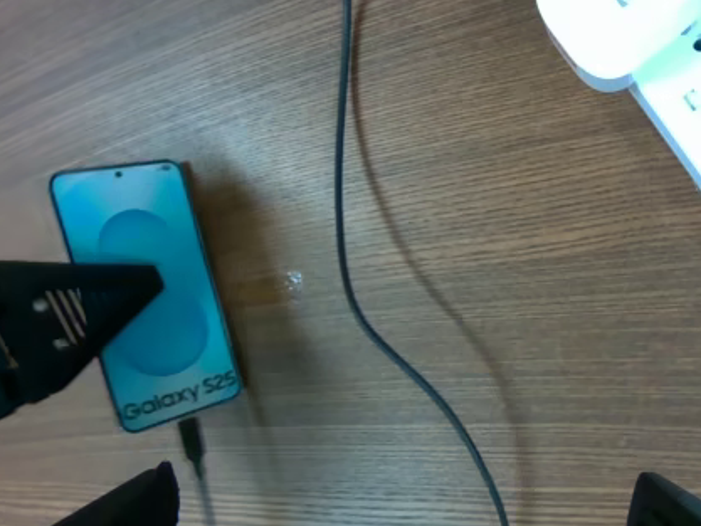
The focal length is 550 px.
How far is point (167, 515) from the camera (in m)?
0.091
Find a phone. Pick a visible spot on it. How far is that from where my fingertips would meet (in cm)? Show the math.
Where the fingertips would meet: at (401, 498), depth: about 9.5 cm
Phone: at (123, 205), depth: about 30.1 cm
Ahead = object depth - fingertip depth = 30.1 - 9.5 = 20.6 cm
Right of the fingertips: about -15.5 cm
Down from the fingertips: about -8.6 cm
Distance = sqrt(ahead^2 + right^2 + down^2) = sqrt(20.6^2 + (-15.5)^2 + (-8.6)^2) = 27.2 cm
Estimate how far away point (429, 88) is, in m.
0.265
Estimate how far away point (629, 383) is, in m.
0.256
